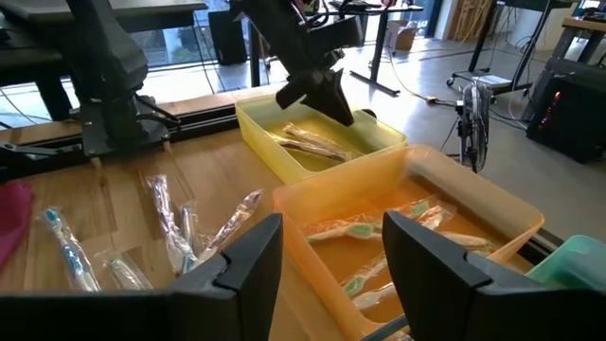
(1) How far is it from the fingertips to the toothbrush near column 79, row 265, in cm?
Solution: 33.1
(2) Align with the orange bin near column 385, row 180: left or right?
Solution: right
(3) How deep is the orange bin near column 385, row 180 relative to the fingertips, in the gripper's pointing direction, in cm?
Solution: 32.0
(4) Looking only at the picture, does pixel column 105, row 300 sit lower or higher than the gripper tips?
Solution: lower
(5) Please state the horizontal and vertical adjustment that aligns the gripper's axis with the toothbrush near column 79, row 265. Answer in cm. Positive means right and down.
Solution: -24.9, 14.7
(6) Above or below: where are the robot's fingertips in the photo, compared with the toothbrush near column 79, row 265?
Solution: above
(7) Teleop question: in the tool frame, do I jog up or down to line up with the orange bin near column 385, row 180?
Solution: down
